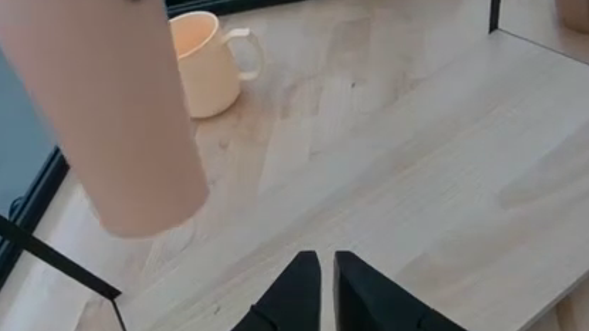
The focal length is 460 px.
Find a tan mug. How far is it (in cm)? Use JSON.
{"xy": [213, 77], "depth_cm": 48.5}
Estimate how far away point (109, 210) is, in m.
0.230
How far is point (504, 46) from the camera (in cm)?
39.5
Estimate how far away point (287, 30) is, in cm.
59.5
